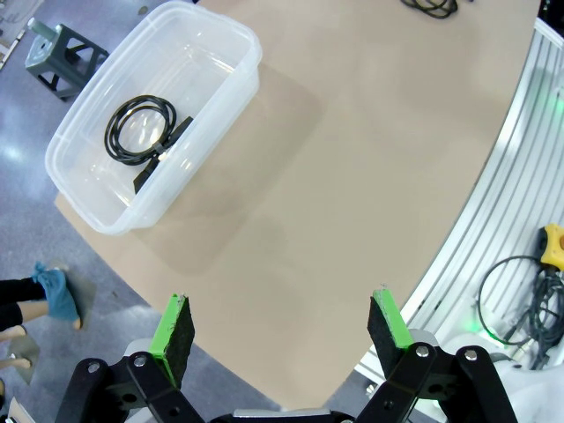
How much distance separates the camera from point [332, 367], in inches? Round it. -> 16 inches
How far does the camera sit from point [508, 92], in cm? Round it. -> 42 centimetres
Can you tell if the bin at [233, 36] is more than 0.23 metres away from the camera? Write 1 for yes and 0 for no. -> 1
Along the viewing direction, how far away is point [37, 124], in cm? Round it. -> 163 centimetres
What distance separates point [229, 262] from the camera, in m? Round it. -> 0.45 metres
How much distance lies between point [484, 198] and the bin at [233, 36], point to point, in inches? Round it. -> 21 inches
